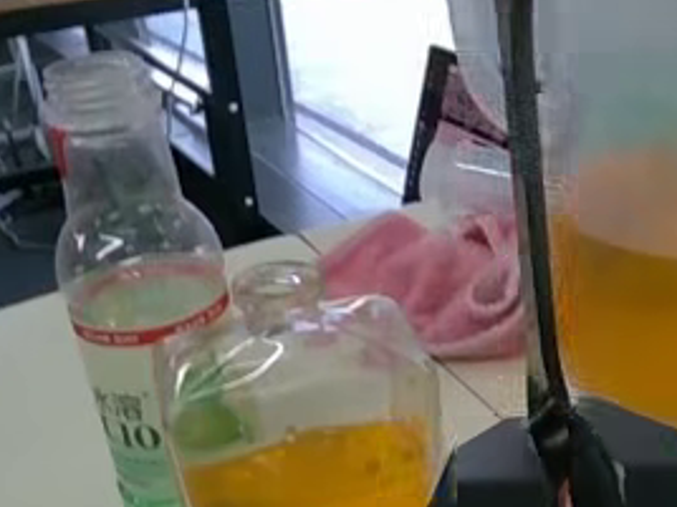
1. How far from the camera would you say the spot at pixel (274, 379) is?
roughly 321 millimeters
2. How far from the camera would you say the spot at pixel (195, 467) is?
roughly 317 millimeters
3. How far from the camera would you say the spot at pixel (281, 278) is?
roughly 332 millimeters
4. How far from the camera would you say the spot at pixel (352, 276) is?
roughly 628 millimeters
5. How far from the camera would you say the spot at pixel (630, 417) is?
roughly 84 millimeters
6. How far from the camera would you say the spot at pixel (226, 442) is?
roughly 317 millimeters
